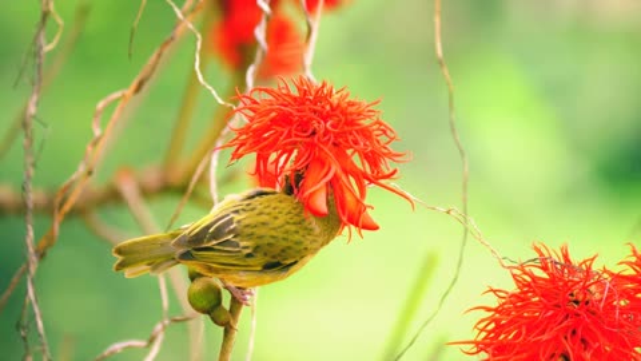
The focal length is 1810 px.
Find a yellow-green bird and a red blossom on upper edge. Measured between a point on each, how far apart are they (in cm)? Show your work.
Yellow-green bird: pixel (237, 242), depth ≈ 90.6 cm
Red blossom on upper edge: pixel (318, 146), depth ≈ 91.8 cm
Difference in the image plane ≈ 6.3 cm
Depth difference = 91.8 - 90.6 = 1.2 cm
Distance = √(difference in the image plane² + depth difference²) = √(6.3² + 1.2²) = 6.4 cm
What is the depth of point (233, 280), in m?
0.921
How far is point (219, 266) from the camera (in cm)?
90.8
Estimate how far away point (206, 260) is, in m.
0.905
